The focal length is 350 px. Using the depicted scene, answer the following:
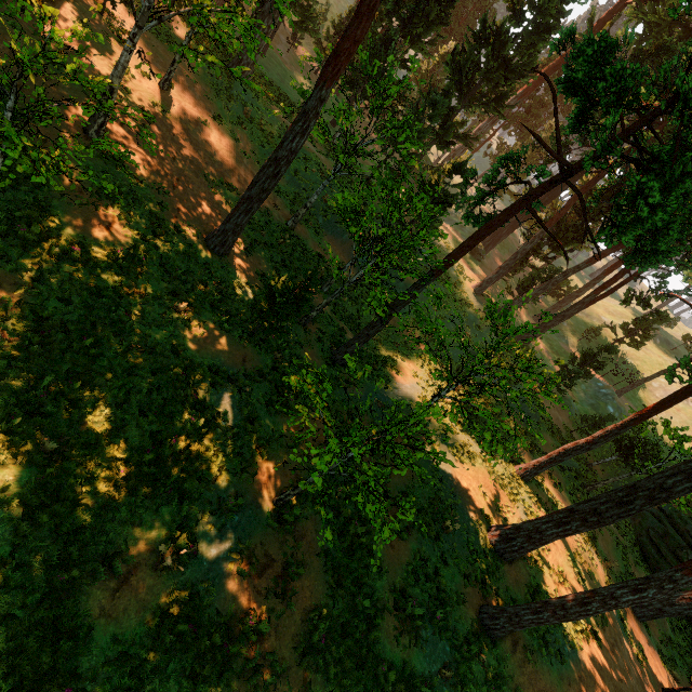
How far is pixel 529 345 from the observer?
3631 cm

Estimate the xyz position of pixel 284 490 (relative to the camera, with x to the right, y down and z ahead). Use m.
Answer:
(-1.75, 4.14, 9.93)

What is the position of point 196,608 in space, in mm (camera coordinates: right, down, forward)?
(-2987, 5231, 6902)

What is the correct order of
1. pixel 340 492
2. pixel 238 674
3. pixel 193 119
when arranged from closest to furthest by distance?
pixel 238 674
pixel 340 492
pixel 193 119

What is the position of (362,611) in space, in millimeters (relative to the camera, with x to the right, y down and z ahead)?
(445, 7043, 9180)

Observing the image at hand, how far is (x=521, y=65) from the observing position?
28.1 metres

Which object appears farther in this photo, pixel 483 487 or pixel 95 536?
pixel 483 487

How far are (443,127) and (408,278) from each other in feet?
44.6

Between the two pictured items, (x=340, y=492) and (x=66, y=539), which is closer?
(x=66, y=539)

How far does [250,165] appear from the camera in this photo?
21.1 metres

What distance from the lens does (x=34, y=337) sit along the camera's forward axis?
7879mm

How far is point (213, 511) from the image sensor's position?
8.26m

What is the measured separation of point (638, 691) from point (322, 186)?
2682 cm

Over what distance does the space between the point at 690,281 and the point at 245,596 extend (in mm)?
21168

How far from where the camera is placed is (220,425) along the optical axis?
9.79m

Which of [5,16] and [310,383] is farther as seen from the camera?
[5,16]

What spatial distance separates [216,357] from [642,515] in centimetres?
3294

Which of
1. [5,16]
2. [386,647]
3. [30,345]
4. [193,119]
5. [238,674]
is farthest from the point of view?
[193,119]

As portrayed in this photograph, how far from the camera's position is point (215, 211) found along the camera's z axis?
16062 millimetres

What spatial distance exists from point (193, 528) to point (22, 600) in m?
2.82

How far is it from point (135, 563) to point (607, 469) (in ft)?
115

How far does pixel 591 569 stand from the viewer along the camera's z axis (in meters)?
17.0

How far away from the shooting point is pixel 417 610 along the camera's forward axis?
32.3 ft
